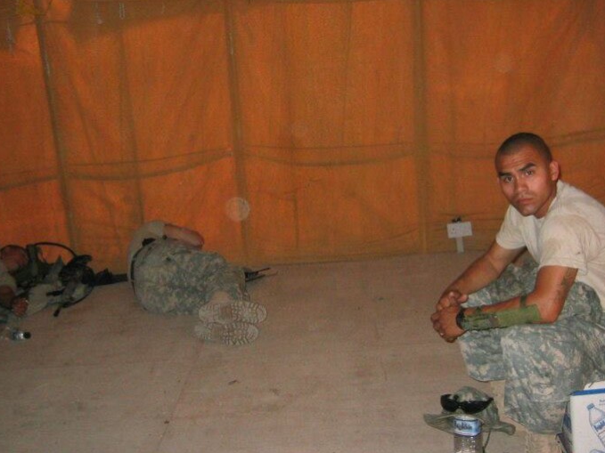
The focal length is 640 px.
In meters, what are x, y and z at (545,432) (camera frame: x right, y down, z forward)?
(0.82, 0.70, 2.16)

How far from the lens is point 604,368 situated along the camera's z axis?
7.15 feet

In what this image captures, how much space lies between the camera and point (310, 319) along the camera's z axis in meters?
3.90

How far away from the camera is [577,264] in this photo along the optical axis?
2127 millimetres

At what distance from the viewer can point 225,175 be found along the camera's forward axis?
16.5 ft

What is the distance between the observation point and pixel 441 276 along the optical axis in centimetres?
452

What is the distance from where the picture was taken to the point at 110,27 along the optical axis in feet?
15.8

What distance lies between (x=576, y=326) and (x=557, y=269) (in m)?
0.22

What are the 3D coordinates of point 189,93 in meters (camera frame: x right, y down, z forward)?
(-0.86, -1.01, 4.91)

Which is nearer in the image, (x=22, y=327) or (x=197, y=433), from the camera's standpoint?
(x=197, y=433)

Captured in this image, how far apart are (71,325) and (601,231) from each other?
3.24 m

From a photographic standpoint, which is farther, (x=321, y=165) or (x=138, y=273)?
(x=321, y=165)

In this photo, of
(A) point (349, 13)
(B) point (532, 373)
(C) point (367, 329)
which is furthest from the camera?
(A) point (349, 13)

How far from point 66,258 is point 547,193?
13.5 ft

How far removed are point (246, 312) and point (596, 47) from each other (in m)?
3.26

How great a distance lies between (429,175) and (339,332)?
1825 millimetres

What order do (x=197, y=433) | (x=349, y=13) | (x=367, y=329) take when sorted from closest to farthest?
(x=197, y=433) < (x=367, y=329) < (x=349, y=13)

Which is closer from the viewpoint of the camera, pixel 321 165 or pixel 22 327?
pixel 22 327

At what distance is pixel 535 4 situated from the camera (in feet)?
15.3

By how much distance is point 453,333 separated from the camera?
2.36 m

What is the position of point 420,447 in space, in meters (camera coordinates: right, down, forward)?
(0.46, 0.86, 2.50)

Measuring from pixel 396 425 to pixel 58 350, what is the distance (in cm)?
214

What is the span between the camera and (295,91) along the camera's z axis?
4.87 metres
